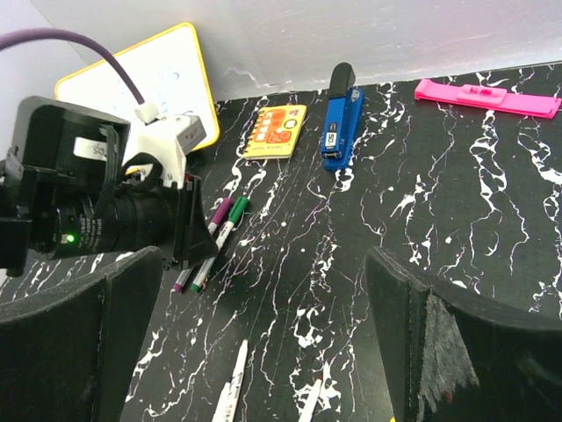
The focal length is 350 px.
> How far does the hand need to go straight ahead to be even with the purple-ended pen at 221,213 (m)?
Roughly 0.223 metres.
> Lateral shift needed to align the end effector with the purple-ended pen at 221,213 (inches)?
Left 2.8 inches.
